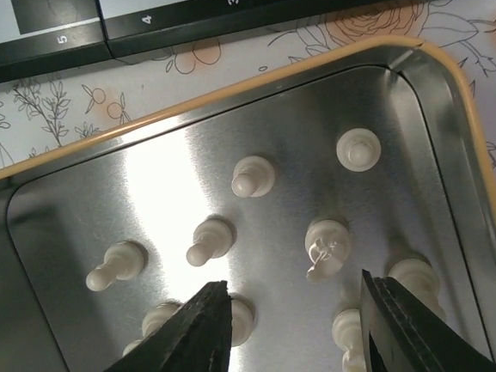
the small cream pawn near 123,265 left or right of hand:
Left.
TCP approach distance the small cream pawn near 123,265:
0.043 meters.
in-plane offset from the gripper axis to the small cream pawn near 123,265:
Left by 0.072 meters / down by 0.026 meters.
